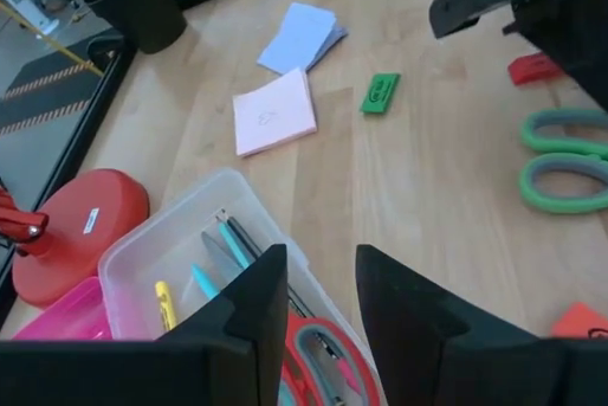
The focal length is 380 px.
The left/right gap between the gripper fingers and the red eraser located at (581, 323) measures 129 mm right.
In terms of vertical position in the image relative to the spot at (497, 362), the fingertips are further up.
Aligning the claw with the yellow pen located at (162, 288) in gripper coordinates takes 106 mm left and 110 mm down.
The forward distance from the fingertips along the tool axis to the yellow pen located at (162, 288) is 153 mm.
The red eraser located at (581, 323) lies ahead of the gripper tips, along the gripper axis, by 52 mm.
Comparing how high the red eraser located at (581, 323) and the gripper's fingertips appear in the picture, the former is lower.
